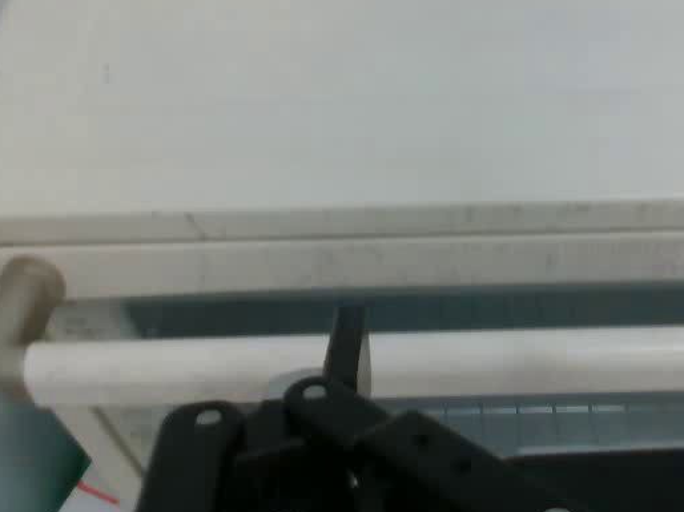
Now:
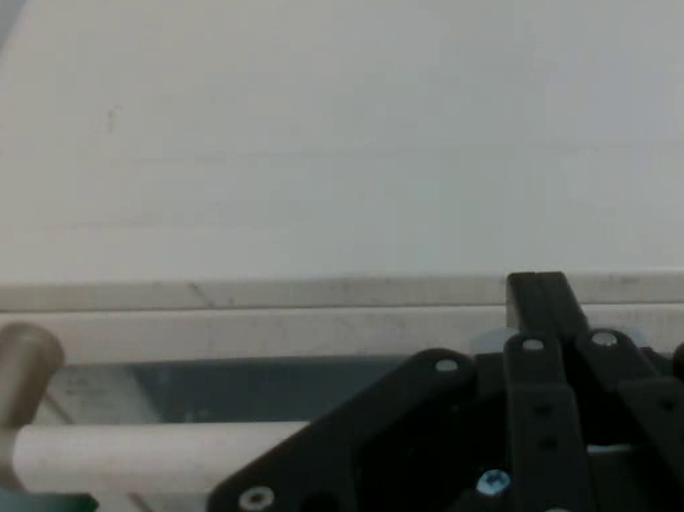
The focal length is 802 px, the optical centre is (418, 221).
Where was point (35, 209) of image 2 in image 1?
[37, 152]
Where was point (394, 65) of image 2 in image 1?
[369, 25]
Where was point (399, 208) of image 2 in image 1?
[377, 149]
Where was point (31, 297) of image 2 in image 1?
[36, 230]
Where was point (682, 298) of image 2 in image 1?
[630, 225]
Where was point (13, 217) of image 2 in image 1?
[17, 159]
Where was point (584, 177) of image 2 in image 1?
[544, 121]
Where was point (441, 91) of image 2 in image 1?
[413, 47]
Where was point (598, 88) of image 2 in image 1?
[556, 44]
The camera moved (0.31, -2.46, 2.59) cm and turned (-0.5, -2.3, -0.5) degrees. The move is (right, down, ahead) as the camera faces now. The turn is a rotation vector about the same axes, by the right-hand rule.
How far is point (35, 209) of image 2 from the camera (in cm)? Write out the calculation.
Same point in image 1: (37, 152)
Lens distortion: small
Without the rotation = (37, 152) rotated by (0.5, 2.3, 0.5) degrees = (76, 143)
Parallax in y = 143 − 209 = -66 px
Pixels from centre = 143 − 221 = -78 px
Depth = (focal length × move down − pixels from centre × move ahead) ÷ parallax = (802 × (-2.46) − (-78) × 2.59) ÷ (-66) = (-1972.92 − (-202.02)) ÷ (-66) = -1770.9 ÷ (-66) = 26.8 cm
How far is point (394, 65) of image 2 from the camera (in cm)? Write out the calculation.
Same point in image 1: (369, 25)
Lens distortion: small
Without the rotation = (369, 25) rotated by (0.5, 2.3, 0.5) degrees = (403, 18)
Parallax in y = 18 − 65 = -47 px
Pixels from centre = 18 − 221 = -203 px
Depth = (focal length × move down − pixels from centre × move ahead) ÷ parallax = (802 × (-2.46) − (-203) × 2.59) ÷ (-47) = (-1972.92 − (-525.77)) ÷ (-47) = -1447.15 ÷ (-47) = 30.8 cm
